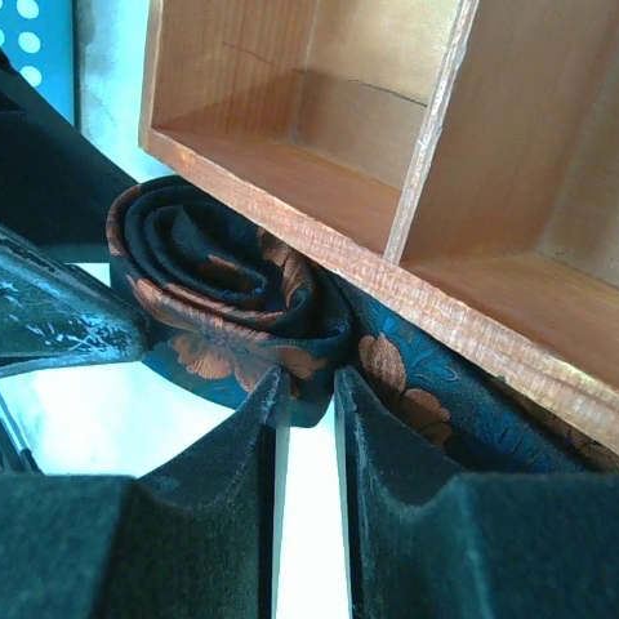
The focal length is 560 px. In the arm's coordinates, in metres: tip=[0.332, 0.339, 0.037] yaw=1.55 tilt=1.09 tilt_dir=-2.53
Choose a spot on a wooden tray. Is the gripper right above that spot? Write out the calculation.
Wooden tray: at (559, 167)
Spot straight below the gripper: (311, 376)
Gap right in the picture: about 0.061 m
Gap up in the picture: about 0.048 m
Picture right, in the arm's axes = (cos(yaw), sin(yaw)) = (cos(1.55), sin(1.55)) = (0.021, 1.000)
Picture up, in the arm's axes = (-sin(yaw), cos(yaw)) = (-1.000, 0.021)
Move = gap right * picture right + gap up * picture up = 0.061 * (0.021, 1.000) + 0.048 * (-1.000, 0.021) = (-0.047, 0.062) m
Target = tip + move = (0.332, 0.339) + (-0.047, 0.062) = (0.285, 0.401) m
Length of the move = sqrt((-0.047)^2 + 0.062^2) = 0.078 m
Lined up (within 0.02 m)? 0.078 >= 0.02, so no
